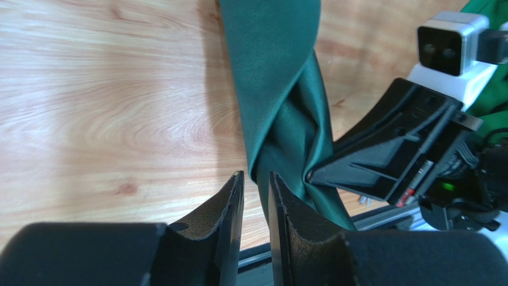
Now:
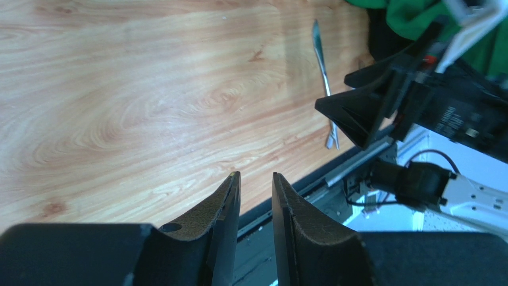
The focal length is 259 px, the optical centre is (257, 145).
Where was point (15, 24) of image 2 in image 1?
[174, 18]
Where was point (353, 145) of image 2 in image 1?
[379, 207]
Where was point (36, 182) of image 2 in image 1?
[125, 160]
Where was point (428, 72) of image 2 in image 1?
moved
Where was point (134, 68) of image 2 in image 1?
hidden
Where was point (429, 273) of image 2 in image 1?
on the gripper
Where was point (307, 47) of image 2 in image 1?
hidden
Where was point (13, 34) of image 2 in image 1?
[168, 26]
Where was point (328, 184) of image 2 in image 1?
hidden
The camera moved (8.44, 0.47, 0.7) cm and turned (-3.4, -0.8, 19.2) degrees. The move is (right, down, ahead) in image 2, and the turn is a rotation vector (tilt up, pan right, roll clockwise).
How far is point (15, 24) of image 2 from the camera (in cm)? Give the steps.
In image 1: (174, 18)
Lens distortion: small
Without the rotation = (174, 18) rotated by (3.4, 0.8, -19.2) degrees = (135, 34)
Shift in x = 135 - 15 = 120 px
Pixels from centre = 135 - 257 = -122 px
Depth = (focal length * move right - pixels from centre * move ahead) / shift = (259 * 8.44 - (-122) * 0.7) / 120 = (2185.96 - (-85.4)) / 120 = 2271.36 / 120 = 18.9 cm
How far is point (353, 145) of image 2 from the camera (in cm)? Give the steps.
In image 1: (379, 207)
Lens distortion: small
Without the rotation = (379, 207) rotated by (3.4, 0.8, -19.2) degrees = (394, 148)
Shift in x = 394 - 353 = 41 px
Pixels from centre = 394 - 257 = 137 px
Depth = (focal length * move right - pixels from centre * move ahead) / shift = (259 * 8.44 - 137 * 0.7) / 41 = (2185.96 - 95.9) / 41 = 2090.06 / 41 = 51.0 cm
